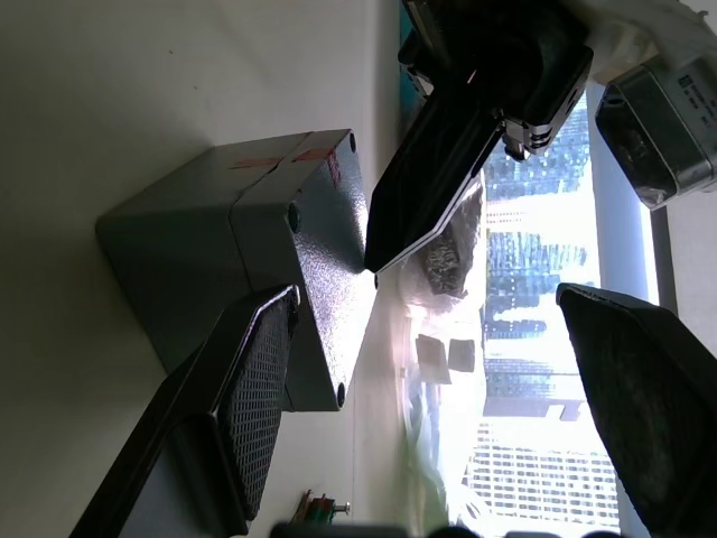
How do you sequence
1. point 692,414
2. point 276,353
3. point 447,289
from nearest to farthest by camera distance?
point 692,414 → point 276,353 → point 447,289

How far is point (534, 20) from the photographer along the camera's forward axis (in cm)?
12.1

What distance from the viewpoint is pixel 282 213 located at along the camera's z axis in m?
0.103

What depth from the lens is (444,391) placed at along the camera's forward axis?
0.514 metres

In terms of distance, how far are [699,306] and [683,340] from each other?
0.788 m

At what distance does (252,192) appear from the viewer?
0.369 feet

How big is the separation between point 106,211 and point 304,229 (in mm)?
54

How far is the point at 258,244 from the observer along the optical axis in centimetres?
10.7

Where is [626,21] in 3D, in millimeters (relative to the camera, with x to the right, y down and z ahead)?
(75, -68, 120)

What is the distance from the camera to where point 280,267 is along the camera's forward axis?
0.108 meters

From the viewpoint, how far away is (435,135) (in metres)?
0.138

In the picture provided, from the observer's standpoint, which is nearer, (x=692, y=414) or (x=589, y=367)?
(x=692, y=414)

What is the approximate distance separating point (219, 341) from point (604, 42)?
0.435ft

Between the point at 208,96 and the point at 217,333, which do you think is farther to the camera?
the point at 208,96

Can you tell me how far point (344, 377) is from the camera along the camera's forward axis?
139 millimetres

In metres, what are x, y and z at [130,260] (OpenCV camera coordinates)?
(-0.060, -0.002, 0.115)

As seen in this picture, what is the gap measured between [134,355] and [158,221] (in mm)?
42

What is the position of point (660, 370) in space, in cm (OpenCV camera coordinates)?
(4.7, 1.6, 6.6)

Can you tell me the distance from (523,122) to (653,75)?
0.039 m

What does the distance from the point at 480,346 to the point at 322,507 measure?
30.5cm

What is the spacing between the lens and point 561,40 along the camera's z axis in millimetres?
123

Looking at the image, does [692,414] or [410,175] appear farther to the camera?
[410,175]

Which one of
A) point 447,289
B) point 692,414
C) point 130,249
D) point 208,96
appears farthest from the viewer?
point 447,289
